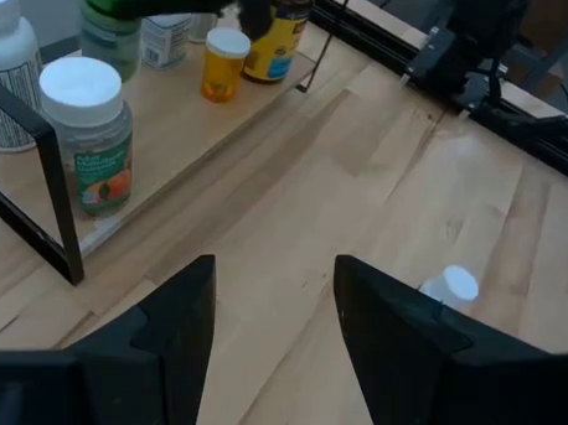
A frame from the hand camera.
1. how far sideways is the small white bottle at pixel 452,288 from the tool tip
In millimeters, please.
right by 171
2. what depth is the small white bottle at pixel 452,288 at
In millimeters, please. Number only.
348
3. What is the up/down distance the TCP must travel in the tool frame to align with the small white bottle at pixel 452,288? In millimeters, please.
down by 131
